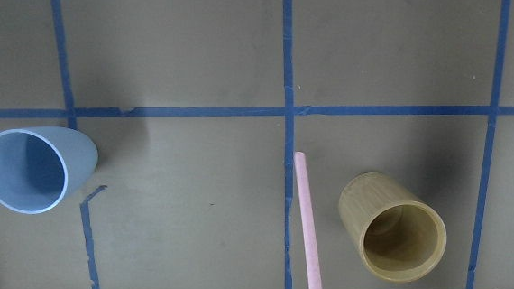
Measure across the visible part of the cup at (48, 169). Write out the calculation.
True size ≈ 7.9 cm
Opposite edges: (48, 126), (48, 209)
Size in pixels = 209 − 126 = 83 px
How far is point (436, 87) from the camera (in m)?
0.475
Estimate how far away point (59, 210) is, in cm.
50.2
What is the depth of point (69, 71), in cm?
45.7
